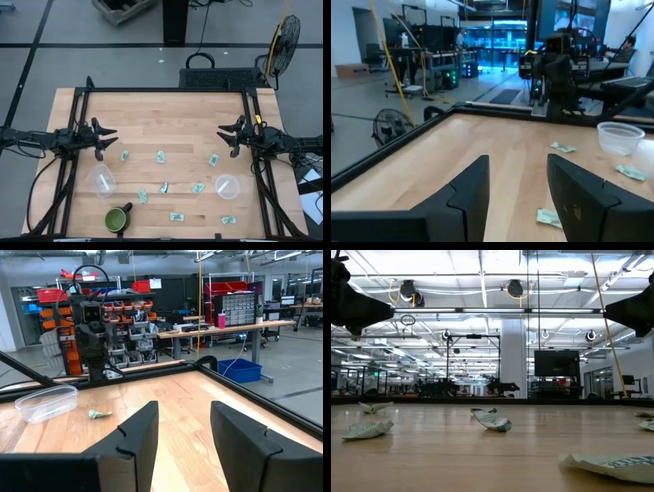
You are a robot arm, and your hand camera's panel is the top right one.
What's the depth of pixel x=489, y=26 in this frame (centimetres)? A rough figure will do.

529 cm or so.

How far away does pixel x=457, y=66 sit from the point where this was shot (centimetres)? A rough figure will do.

It's about 570 cm away.

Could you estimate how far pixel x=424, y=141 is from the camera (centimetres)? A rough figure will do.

Its depth is about 57 cm.

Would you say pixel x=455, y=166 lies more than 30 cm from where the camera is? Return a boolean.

true

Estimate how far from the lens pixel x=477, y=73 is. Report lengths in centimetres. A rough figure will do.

It's roughly 592 cm from the lens.

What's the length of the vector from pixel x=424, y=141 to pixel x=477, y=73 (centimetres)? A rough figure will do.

Somewhere around 553 cm.

